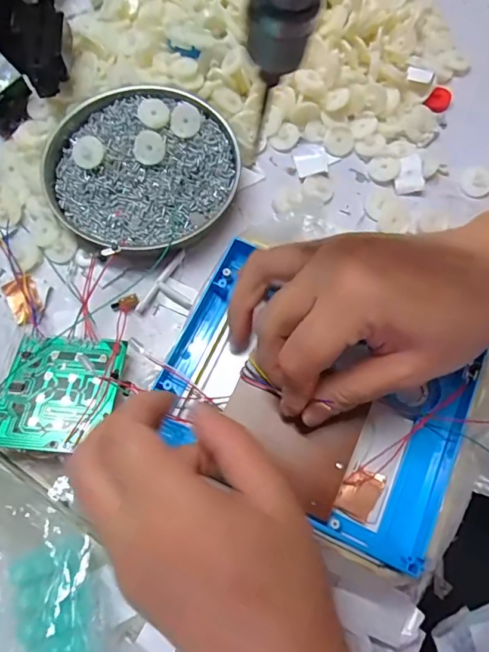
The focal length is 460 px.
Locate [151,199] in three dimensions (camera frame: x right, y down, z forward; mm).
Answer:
(-69, -93, 339)

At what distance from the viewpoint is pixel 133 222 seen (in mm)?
332

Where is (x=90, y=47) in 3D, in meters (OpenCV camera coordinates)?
(-0.123, -0.223, 0.368)

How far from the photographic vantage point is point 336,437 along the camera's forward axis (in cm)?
25.0

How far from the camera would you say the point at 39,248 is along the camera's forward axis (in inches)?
12.74

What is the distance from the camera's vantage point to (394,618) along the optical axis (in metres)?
0.248

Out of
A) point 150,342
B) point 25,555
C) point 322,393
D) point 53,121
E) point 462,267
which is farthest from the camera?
point 53,121

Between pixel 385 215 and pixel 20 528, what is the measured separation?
309 millimetres

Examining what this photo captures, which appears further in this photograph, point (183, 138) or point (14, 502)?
point (183, 138)

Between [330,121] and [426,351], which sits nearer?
[426,351]

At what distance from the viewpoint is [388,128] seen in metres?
0.358

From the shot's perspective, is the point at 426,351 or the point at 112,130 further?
the point at 112,130

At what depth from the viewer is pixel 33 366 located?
283 millimetres

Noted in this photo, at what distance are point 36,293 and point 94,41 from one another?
0.212 m

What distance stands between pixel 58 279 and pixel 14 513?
15.2cm

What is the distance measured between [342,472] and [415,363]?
0.077 metres

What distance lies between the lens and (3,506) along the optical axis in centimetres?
25.9

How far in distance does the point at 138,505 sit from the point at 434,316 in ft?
0.453

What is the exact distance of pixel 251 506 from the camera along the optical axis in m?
0.183

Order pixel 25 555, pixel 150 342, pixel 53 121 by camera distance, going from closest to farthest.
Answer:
pixel 25 555
pixel 150 342
pixel 53 121

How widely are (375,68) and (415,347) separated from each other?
266mm

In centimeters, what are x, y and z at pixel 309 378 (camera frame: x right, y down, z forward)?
(2.9, 2.4, 20.9)

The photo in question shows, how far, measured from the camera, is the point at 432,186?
349 mm
